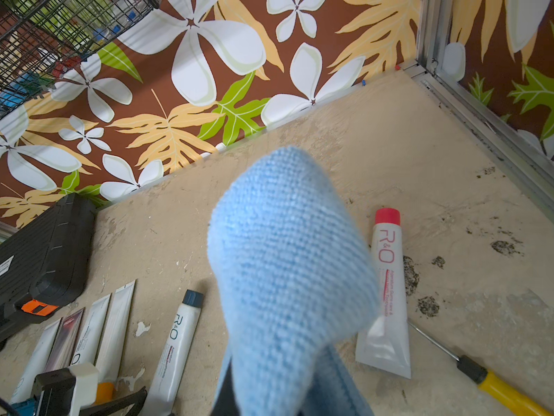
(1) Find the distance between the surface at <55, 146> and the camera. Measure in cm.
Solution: Looks like 49.3 cm.
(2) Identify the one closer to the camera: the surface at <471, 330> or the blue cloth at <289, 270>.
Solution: That's the blue cloth at <289, 270>.
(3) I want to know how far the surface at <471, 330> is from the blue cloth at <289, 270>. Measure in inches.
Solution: About 11.0 in apart.
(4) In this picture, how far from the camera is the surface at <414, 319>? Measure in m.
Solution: I'd estimate 0.262 m.
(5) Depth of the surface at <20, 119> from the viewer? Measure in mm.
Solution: 432 mm from the camera.
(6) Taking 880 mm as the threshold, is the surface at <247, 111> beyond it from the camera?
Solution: No.
